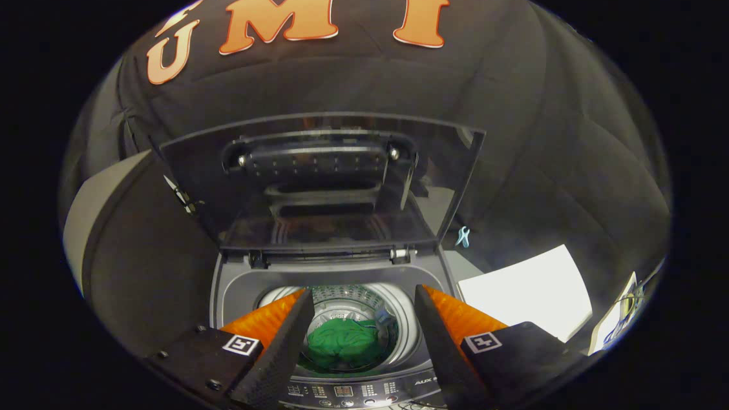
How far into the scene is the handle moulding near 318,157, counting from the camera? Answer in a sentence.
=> From where the picture was taken, the handle moulding near 318,157 is about 0.197 metres away.
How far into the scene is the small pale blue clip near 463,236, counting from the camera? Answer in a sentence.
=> From where the picture was taken, the small pale blue clip near 463,236 is about 1.158 metres away.
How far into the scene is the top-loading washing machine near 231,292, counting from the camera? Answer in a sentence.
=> From where the picture was taken, the top-loading washing machine near 231,292 is about 0.262 metres away.
